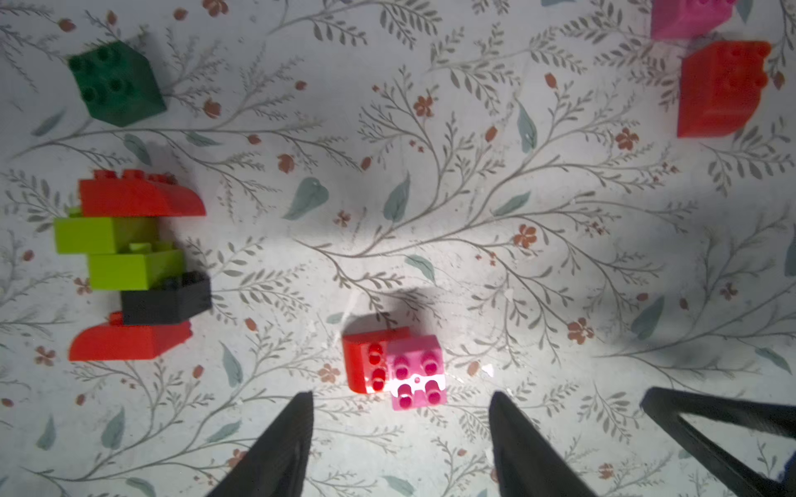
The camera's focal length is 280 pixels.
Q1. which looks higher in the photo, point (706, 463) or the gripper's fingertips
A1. In the photo, the gripper's fingertips appear higher than point (706, 463).

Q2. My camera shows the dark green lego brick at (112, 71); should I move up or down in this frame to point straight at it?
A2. To face the dark green lego brick at (112, 71) head-on, the arm should shift in its camera frame up.

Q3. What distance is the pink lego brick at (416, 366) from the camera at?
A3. The range from the camera to the pink lego brick at (416, 366) is 6.1 inches.

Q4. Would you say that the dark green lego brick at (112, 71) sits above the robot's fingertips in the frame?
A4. Yes.

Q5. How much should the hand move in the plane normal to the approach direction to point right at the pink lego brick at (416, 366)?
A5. Aligning the claw with the pink lego brick at (416, 366) in the tool frame takes 0.4 inches right and 1.5 inches down.

